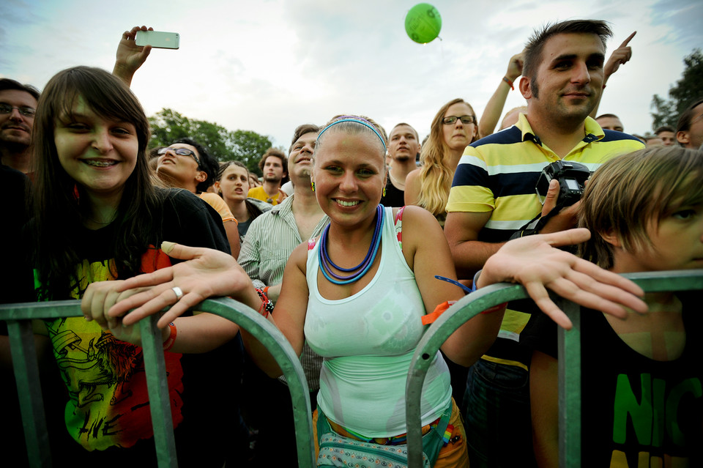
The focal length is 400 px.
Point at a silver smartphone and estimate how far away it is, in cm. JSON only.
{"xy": [157, 39], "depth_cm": 121.2}
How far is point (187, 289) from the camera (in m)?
0.55
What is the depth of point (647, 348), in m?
0.64
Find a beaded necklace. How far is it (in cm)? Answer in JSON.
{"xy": [359, 267], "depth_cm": 79.7}
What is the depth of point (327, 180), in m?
0.81
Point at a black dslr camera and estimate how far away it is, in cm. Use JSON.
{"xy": [566, 182], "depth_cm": 81.0}
